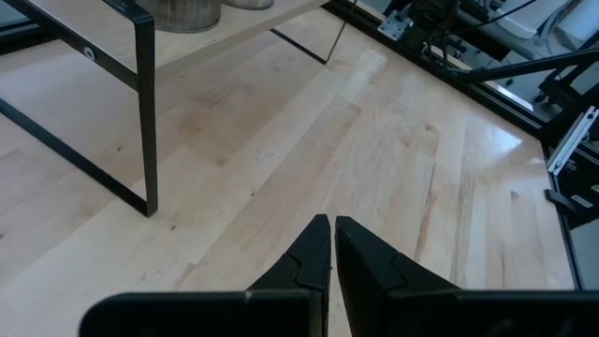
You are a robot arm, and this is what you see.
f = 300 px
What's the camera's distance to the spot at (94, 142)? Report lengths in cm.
29 cm.
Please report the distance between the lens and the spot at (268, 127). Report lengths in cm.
39 cm.
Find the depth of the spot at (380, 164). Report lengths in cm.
42 cm.
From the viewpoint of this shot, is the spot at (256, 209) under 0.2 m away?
No.
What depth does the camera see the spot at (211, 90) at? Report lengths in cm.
39 cm.
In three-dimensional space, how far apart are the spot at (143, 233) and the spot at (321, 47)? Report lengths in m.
0.46 m.
